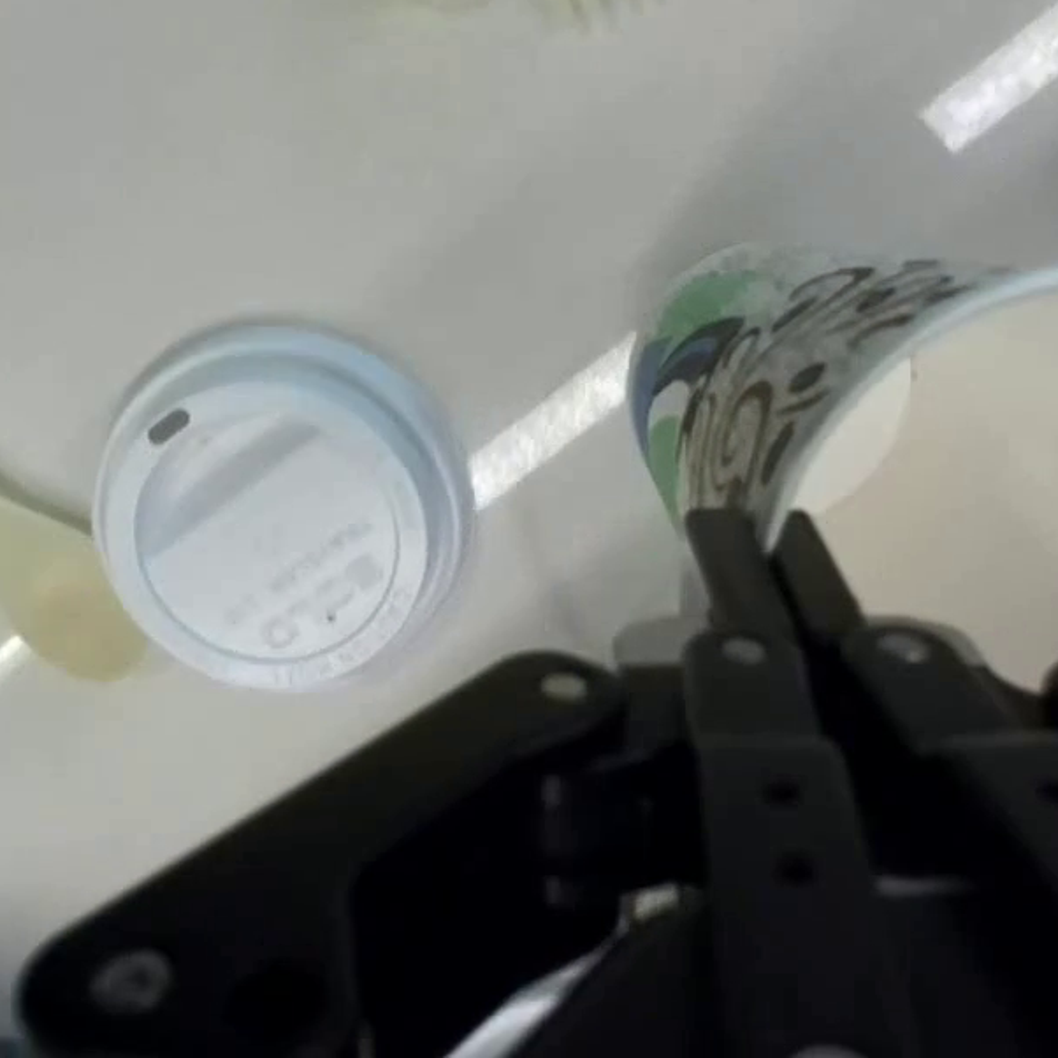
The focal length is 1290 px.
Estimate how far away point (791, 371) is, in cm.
17.9
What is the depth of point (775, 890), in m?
0.09
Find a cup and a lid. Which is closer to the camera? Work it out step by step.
Cup: pixel (1051, 436), depth ~ 21.8 cm
Lid: pixel (285, 475), depth ~ 29.9 cm
Compare the depths: 21.8 < 29.9
Closer to the camera: cup
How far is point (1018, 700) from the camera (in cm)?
12.5
